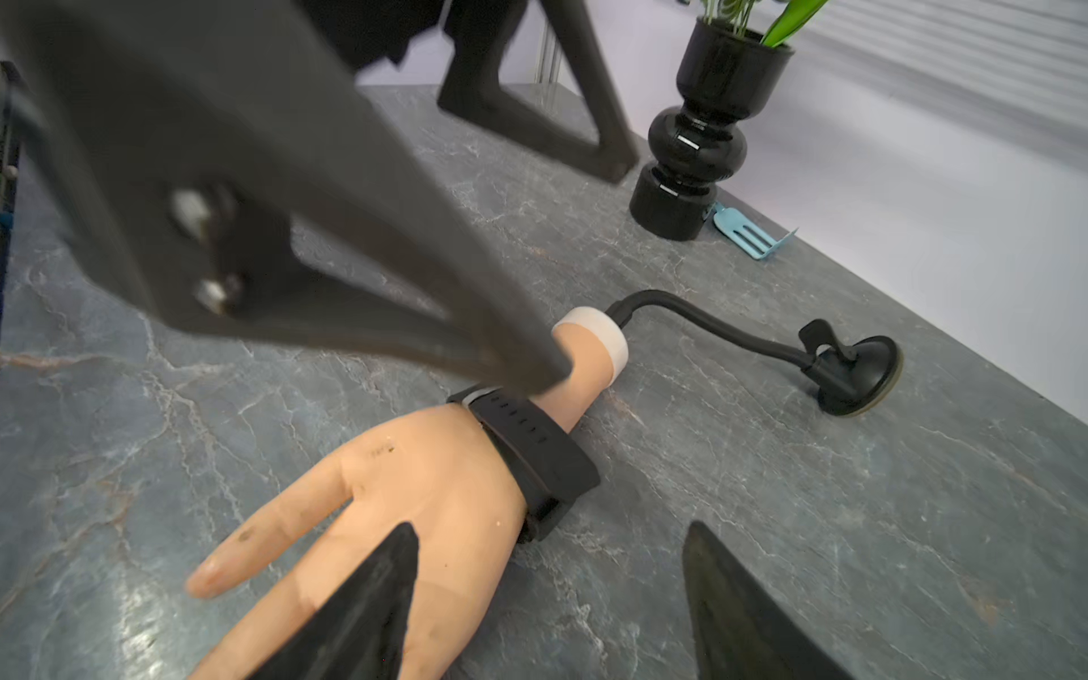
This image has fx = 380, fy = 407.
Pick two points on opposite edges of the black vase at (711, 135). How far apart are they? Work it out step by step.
True span ≈ 9.3 cm
Opposite edges: (661, 112), (745, 151)
Apparent span = √((745 − 661)² + (151 − 112)²) = 93 px
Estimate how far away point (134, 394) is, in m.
0.21
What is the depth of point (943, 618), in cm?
21.6
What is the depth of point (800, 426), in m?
0.29
